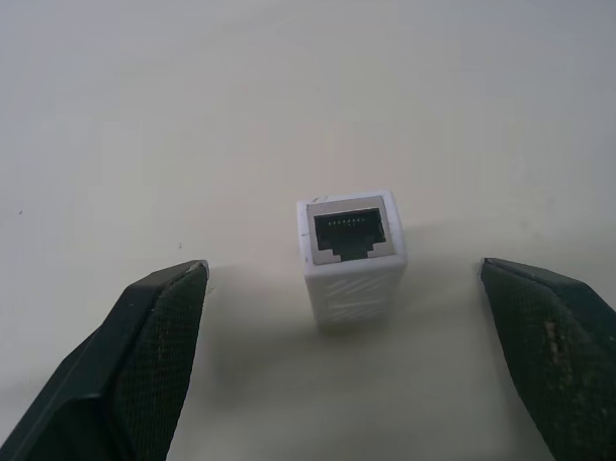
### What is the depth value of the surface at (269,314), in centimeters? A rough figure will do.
It's roughly 10 centimetres from the lens.

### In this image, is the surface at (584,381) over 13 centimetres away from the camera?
no

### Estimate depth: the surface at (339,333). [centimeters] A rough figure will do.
I'd say 10 centimetres.

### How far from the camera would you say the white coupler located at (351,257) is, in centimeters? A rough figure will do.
8 centimetres from the camera.

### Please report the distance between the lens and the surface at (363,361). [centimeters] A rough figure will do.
Close to 9 centimetres.

